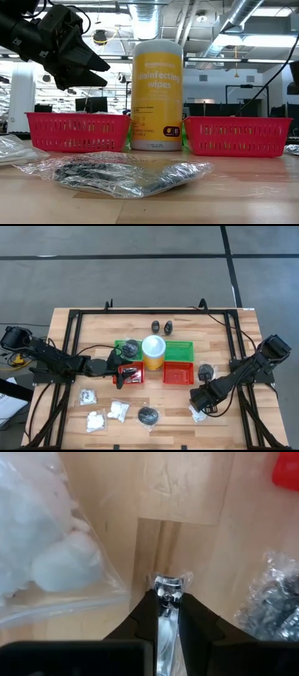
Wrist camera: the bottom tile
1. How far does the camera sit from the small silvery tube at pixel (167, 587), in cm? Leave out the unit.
10.1
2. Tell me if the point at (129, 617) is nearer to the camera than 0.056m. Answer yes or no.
no
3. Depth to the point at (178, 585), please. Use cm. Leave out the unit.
10.2
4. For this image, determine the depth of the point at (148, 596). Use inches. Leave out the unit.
3.9
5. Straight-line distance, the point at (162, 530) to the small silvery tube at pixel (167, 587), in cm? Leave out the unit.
2.9
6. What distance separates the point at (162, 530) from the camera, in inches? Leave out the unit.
4.1
